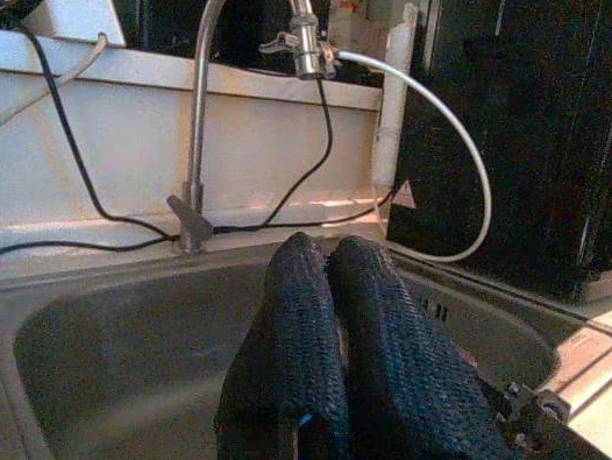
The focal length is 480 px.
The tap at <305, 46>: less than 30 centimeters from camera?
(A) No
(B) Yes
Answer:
A
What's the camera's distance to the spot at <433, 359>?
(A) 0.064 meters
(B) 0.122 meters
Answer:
A
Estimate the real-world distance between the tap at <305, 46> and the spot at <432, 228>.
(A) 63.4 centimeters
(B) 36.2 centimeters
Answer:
B
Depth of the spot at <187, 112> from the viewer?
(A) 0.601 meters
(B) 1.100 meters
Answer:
A
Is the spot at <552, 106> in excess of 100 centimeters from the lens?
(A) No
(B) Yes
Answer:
A
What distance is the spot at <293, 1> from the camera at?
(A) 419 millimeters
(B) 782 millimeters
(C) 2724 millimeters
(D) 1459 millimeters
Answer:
A
